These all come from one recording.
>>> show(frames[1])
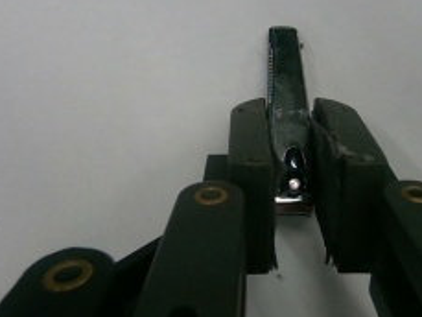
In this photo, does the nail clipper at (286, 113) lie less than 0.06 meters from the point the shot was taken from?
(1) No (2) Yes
1

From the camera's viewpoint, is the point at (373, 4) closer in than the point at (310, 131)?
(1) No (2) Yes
1

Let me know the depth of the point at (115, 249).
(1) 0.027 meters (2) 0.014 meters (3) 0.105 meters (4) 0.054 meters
3

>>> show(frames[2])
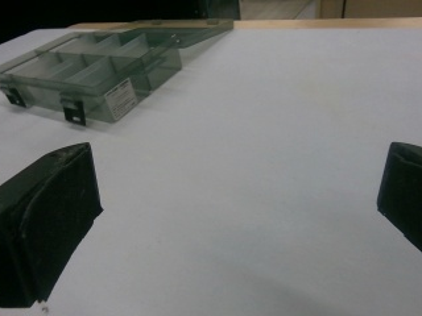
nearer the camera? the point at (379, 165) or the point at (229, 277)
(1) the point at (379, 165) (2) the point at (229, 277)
2

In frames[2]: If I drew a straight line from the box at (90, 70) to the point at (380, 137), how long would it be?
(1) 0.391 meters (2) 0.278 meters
2

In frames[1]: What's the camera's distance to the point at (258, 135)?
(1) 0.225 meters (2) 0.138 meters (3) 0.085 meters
3

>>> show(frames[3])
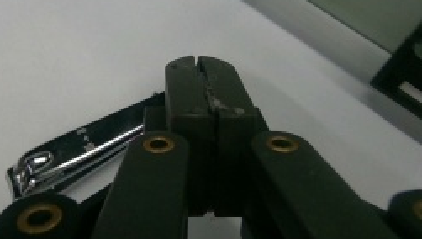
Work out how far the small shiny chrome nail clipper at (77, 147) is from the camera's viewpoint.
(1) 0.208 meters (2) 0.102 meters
2

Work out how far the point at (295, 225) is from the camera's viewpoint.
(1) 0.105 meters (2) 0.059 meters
2

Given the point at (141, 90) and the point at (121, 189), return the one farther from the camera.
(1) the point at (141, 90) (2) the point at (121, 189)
1

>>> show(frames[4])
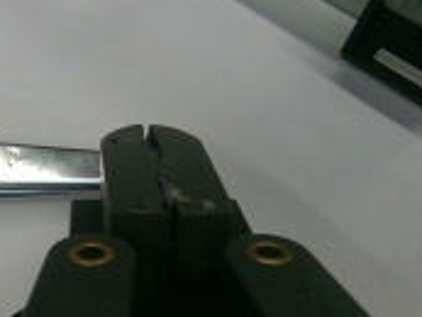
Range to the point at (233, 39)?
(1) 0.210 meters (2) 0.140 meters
2

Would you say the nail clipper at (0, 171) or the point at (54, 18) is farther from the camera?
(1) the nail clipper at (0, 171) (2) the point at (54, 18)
2

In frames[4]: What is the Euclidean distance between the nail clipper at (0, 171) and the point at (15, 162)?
0.004 meters

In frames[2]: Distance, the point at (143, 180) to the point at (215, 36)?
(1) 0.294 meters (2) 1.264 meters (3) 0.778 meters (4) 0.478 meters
1

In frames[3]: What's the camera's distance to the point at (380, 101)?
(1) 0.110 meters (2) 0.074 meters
1

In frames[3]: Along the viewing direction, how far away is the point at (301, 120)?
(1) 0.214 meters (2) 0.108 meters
2

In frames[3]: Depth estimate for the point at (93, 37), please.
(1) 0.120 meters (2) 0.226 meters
1

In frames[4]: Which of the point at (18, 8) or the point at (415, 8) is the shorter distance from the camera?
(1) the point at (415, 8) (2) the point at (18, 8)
1

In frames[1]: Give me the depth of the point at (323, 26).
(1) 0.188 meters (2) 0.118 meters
2

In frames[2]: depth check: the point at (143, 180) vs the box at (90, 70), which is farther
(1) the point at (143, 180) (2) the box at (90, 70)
2

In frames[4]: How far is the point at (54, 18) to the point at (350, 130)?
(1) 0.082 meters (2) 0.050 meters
1

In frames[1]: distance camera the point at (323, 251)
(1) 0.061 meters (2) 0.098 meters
2

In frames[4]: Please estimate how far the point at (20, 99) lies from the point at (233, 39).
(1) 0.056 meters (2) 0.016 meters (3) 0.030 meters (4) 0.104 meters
1

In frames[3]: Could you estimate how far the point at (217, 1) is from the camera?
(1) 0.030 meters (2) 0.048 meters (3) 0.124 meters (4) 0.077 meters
3

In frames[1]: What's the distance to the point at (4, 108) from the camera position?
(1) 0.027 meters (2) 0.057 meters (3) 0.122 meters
3

